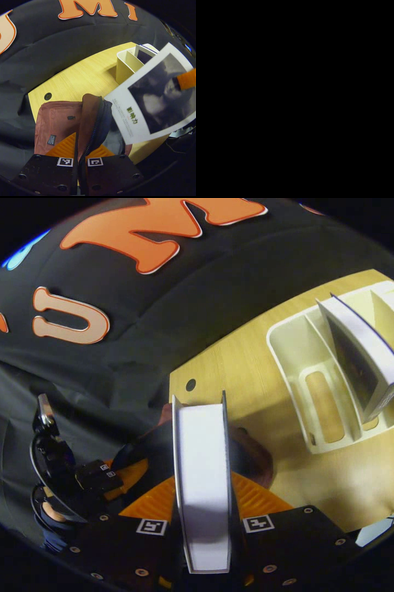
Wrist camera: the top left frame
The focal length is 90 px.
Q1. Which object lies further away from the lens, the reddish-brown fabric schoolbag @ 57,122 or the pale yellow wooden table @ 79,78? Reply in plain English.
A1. Between the pale yellow wooden table @ 79,78 and the reddish-brown fabric schoolbag @ 57,122, the one that lies farther from the camera is the pale yellow wooden table.

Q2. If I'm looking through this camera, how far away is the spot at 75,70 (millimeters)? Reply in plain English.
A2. The z-distance from the camera to the spot at 75,70 is 550 millimeters.

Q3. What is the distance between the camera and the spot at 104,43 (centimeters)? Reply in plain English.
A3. The spot at 104,43 is at a depth of 52.3 centimeters.

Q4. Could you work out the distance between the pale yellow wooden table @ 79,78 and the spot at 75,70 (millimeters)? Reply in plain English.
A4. The spot at 75,70 lies at a distance from the pale yellow wooden table @ 79,78 of about 93 millimeters.

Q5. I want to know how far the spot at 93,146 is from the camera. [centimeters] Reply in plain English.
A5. Measured from the camera, the spot at 93,146 is 9.7 centimeters away.

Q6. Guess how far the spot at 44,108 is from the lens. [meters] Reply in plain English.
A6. From the lens, the spot at 44,108 is about 0.318 meters away.

